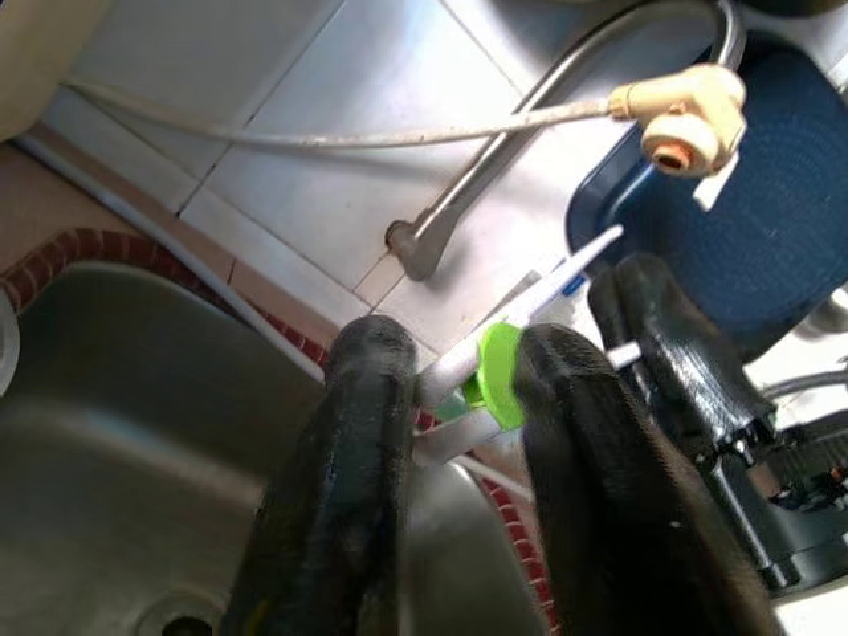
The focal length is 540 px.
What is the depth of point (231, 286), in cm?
42.5
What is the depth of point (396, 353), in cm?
9.3
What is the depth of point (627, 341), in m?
0.19
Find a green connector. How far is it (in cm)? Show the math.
Position in the image: (497, 375)
Endpoints: (493, 324), (495, 419)
Apparent size = sqrt((495 - 493)**2 + (419 - 324)**2) = 95 px
Real size ~ 2.1 cm
Distance from the camera = focal length * real size / apparent size = 540 * 2.1 / 95 = 11.9 cm
